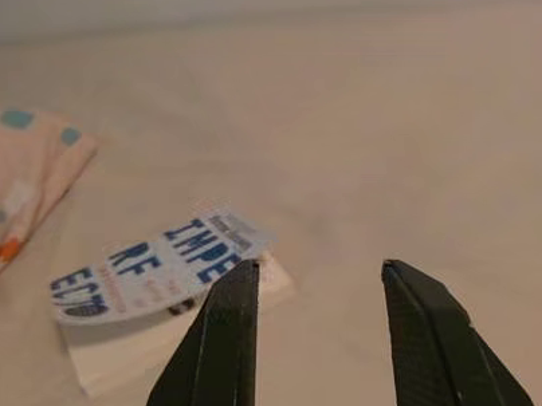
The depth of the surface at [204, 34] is eighty-nine centimetres.
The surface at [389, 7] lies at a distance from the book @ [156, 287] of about sixty-four centimetres.
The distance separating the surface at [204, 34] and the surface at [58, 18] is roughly twenty-five centimetres.
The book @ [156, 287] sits forty-eight centimetres from the camera.
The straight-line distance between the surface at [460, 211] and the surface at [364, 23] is forty-four centimetres.
